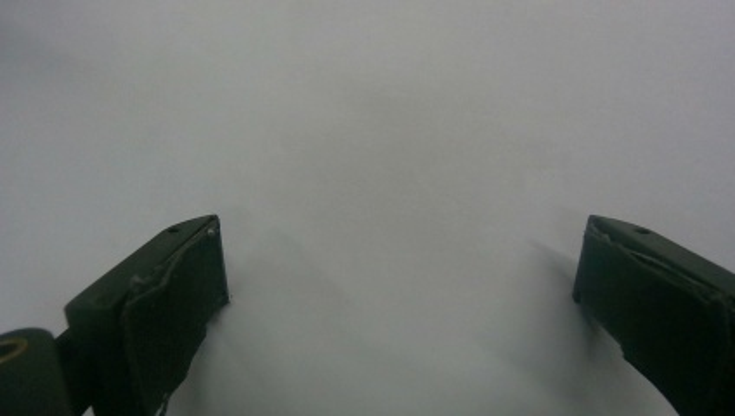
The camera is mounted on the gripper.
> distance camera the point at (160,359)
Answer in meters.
~0.065 m
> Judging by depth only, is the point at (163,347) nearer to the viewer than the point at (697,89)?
yes
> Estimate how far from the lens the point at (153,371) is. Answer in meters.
~0.063 m
